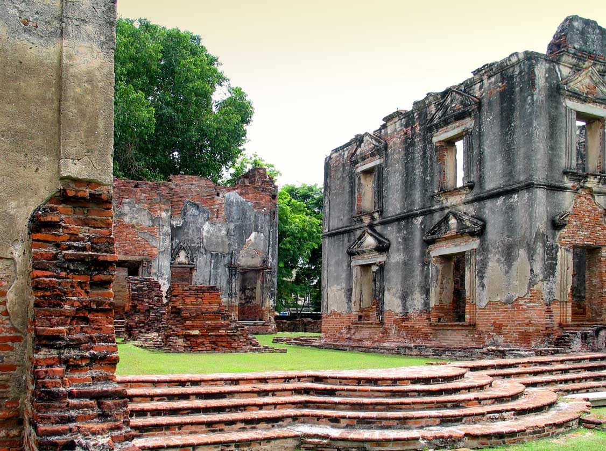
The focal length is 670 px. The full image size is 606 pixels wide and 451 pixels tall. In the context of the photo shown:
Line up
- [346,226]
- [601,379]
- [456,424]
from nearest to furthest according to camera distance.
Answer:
1. [456,424]
2. [601,379]
3. [346,226]

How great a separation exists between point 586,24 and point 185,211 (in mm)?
14553

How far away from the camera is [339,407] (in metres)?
7.01

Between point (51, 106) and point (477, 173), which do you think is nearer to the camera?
point (51, 106)

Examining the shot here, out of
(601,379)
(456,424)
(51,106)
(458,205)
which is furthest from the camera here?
(458,205)

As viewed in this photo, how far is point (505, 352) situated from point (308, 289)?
21.4 m

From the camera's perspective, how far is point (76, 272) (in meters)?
5.29

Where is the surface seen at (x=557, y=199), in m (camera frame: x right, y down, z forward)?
(5.02, -0.52, 13.30)

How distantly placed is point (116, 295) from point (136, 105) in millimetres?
7877

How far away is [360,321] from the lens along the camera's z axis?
1848 centimetres

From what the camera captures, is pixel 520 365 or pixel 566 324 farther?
pixel 566 324

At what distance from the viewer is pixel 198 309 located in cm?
1364

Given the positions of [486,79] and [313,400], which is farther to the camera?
[486,79]

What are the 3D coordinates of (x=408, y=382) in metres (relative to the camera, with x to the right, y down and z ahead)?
(1.21, 1.80, 7.72)

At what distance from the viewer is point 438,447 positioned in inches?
248

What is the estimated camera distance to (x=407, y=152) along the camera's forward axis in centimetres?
1738

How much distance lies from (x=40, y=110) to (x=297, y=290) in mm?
27353

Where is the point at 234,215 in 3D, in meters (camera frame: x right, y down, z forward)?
(-2.54, -0.36, 25.16)

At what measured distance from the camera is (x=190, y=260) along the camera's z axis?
947 inches

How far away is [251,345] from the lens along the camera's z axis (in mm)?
13891

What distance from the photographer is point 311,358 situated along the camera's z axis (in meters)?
12.5

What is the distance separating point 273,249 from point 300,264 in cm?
808

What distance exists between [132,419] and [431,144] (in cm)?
1195
